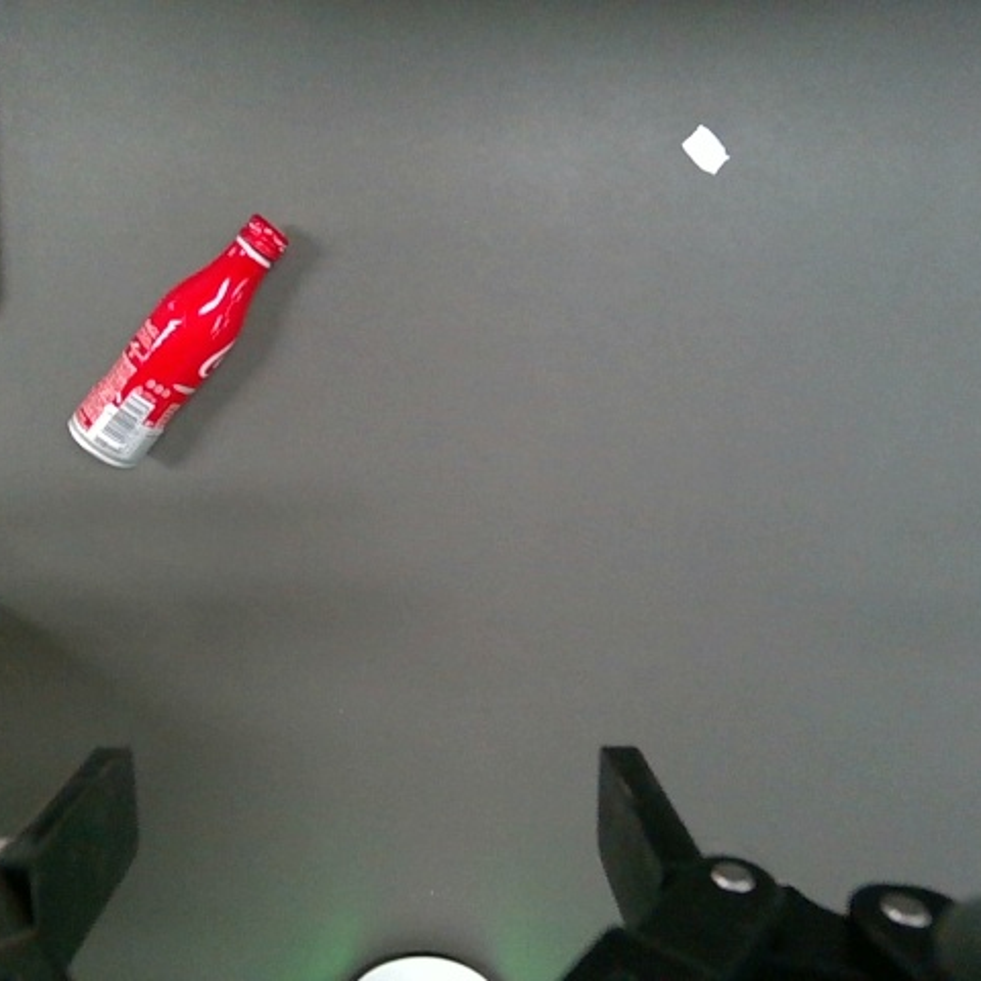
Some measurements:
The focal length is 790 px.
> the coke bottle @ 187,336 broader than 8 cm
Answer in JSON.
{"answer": false}
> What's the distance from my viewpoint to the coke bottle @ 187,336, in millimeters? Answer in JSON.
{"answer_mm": 489}
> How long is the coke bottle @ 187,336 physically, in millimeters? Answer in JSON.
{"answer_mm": 186}
